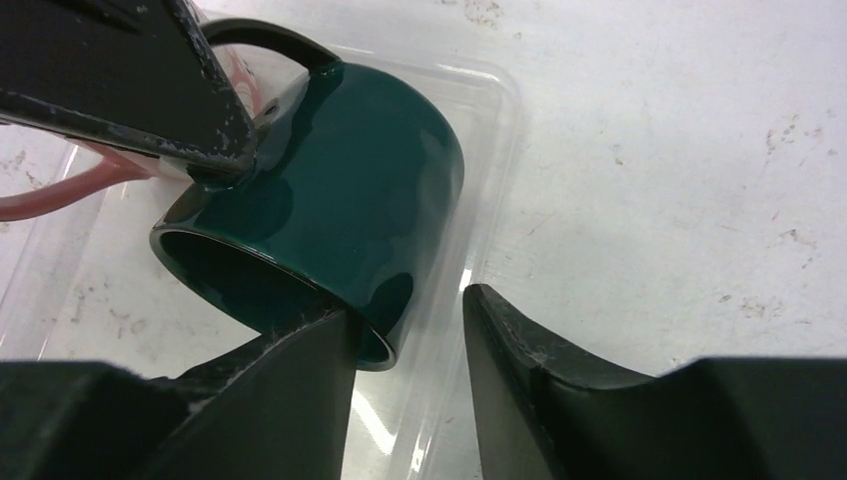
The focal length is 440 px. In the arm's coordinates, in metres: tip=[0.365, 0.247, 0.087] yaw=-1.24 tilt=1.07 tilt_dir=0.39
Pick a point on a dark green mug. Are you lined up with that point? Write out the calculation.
Dark green mug: at (325, 227)
Where the gripper would land if it went straight down: (411, 292)
Offset right in the picture ≈ -0.019 m
Offset up in the picture ≈ 0.015 m
Picture right, in the arm's axes = (cos(yaw), sin(yaw)) = (cos(-1.24), sin(-1.24)) = (0.325, -0.946)
Picture up, in the arm's axes = (-sin(yaw), cos(yaw)) = (0.946, 0.325)
Move = offset right · picture right + offset up · picture up = -0.019 · (0.325, -0.946) + 0.015 · (0.946, 0.325) = (0.008, 0.023) m
New position = tip + move = (0.365, 0.247) + (0.008, 0.023) = (0.373, 0.270) m
Distance to move = √(0.008² + 0.023²) = 0.024 m
Lined up (within 0.02 m)? 0.024 ≥ 0.02, so no
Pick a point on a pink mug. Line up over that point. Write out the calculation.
Pink mug: at (125, 165)
Where the gripper would land if it went straight down: (411, 292)
Offset right in the picture ≈ -0.150 m
Offset up in the picture ≈ 0.067 m
Picture right, in the arm's axes = (cos(yaw), sin(yaw)) = (cos(-1.24), sin(-1.24)) = (0.325, -0.946)
Picture up, in the arm's axes = (-sin(yaw), cos(yaw)) = (0.946, 0.325)
Move = offset right · picture right + offset up · picture up = -0.150 · (0.325, -0.946) + 0.067 · (0.946, 0.325) = (0.015, 0.164) m
New position = tip + move = (0.365, 0.247) + (0.015, 0.164) = (0.380, 0.411) m
Distance to move = √(0.015² + 0.164²) = 0.165 m
Lined up already (within 0.02 m)? 0.165 ≥ 0.02, so no
